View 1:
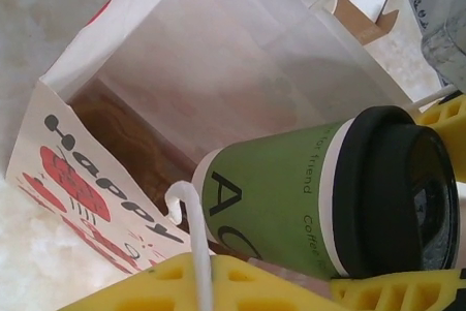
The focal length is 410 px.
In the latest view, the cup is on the right.
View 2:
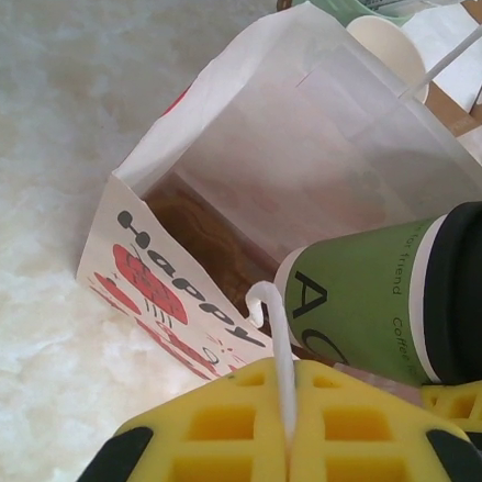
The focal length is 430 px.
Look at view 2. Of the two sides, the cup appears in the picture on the right.
